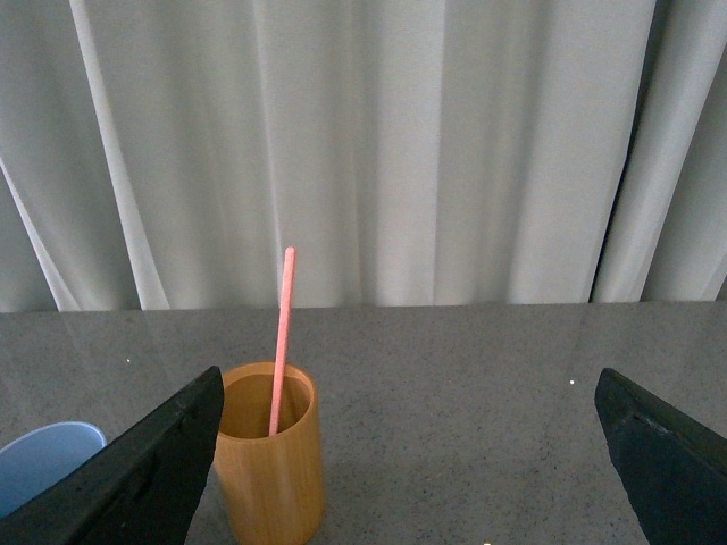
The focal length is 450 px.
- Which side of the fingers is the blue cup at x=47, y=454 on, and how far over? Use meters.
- About 0.239 m to the left, I think.
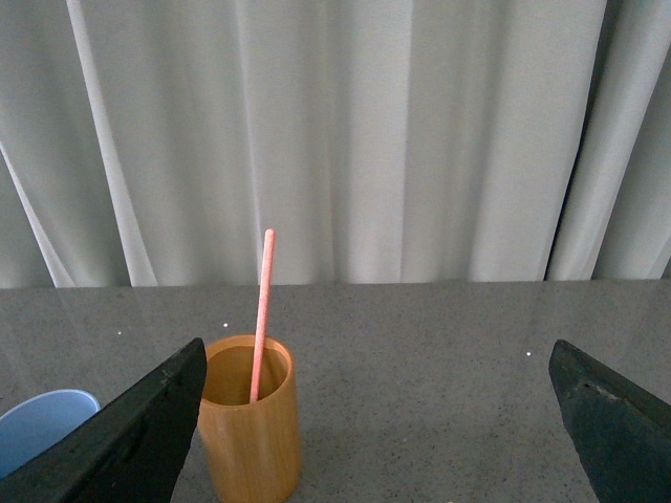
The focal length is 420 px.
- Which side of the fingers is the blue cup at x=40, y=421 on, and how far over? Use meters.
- About 0.241 m to the left, I think.
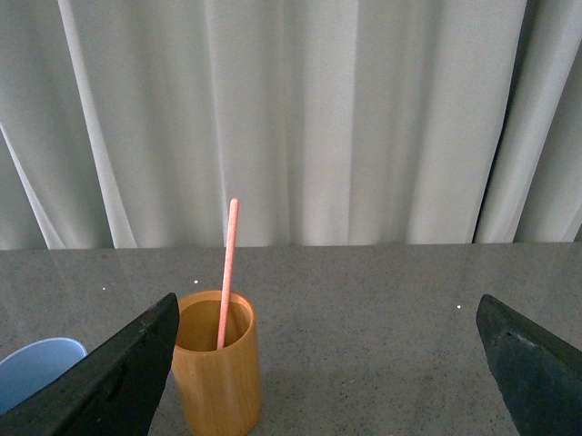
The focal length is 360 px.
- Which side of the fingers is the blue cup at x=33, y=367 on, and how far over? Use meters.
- About 0.242 m to the left, I think.
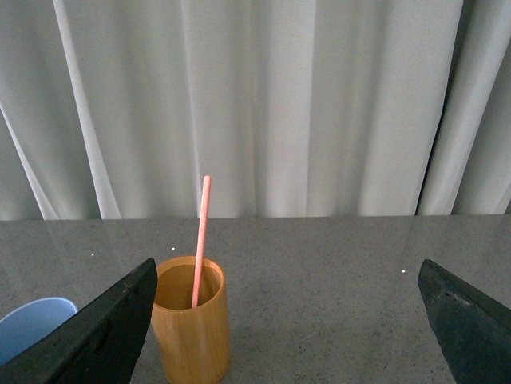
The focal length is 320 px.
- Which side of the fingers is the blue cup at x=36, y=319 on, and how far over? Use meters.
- About 0.237 m to the left, I think.
